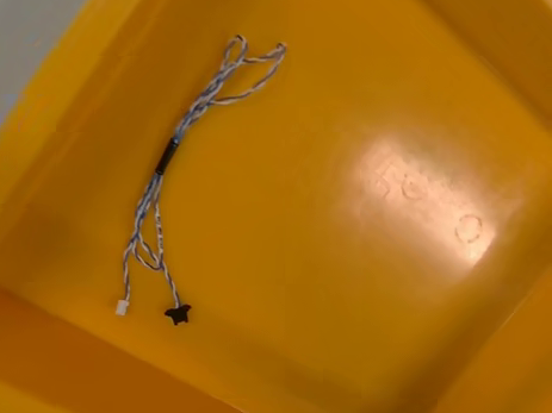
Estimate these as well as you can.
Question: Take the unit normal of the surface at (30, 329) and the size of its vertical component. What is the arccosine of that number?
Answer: 85°.

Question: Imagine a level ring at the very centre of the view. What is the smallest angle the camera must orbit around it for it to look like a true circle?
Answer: 20°.

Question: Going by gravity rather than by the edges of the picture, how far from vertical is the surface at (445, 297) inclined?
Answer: 89°.

